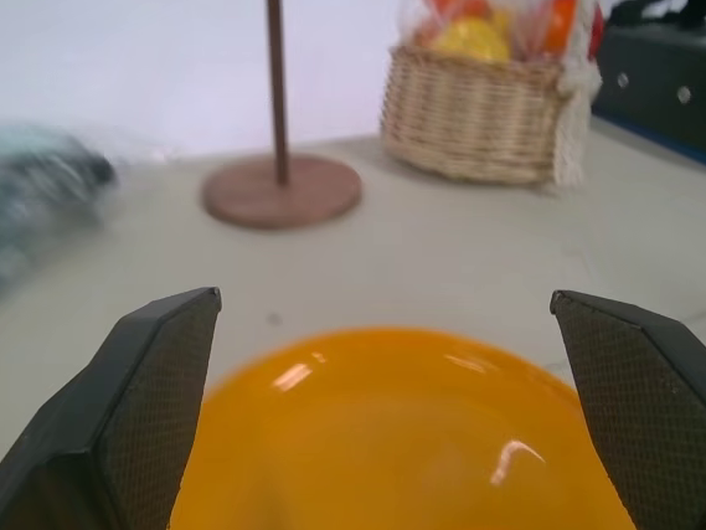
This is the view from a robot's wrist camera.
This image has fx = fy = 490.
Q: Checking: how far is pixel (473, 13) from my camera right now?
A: approximately 44.0cm
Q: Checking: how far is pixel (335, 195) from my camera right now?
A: approximately 45.1cm
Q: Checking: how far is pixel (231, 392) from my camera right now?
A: approximately 23.3cm
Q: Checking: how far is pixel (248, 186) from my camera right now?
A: approximately 47.1cm
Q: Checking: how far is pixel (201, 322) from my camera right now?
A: approximately 9.2cm
